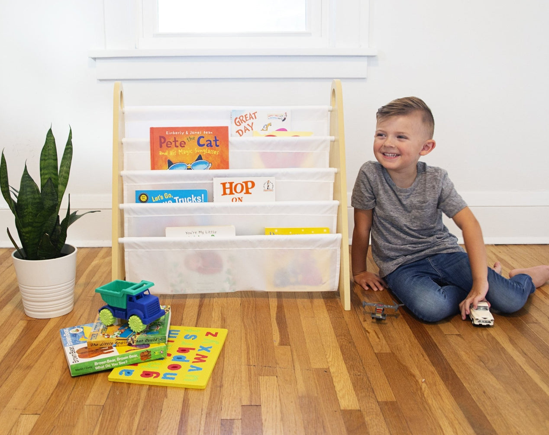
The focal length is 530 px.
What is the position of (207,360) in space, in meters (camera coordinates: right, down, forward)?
(-0.15, 0.32, 1.19)

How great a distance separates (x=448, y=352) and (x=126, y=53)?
148cm

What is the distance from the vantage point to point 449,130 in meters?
2.07

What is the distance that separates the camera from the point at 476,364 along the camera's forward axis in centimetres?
120

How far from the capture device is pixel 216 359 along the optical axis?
120cm

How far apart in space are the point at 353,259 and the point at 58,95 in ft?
4.12

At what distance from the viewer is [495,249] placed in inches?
82.2

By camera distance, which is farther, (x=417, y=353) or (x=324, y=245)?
(x=324, y=245)

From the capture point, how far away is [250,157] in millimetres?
1559

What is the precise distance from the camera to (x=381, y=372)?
116 centimetres

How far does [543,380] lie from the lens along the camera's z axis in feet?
3.71

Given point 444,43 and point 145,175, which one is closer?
point 145,175

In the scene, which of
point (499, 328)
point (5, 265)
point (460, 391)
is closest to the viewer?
point (460, 391)

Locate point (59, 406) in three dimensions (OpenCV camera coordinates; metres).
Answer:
(-0.42, 0.37, 1.03)

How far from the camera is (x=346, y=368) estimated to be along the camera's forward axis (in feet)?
3.87

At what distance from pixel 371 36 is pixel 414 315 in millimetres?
1078

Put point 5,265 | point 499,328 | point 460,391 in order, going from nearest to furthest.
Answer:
point 460,391 < point 499,328 < point 5,265

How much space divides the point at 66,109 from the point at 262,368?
4.41 feet

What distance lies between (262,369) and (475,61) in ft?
4.87

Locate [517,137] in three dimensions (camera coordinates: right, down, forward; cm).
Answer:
(96, -32, 209)

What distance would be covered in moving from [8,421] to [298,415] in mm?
541

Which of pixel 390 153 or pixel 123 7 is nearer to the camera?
pixel 390 153

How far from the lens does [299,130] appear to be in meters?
1.65
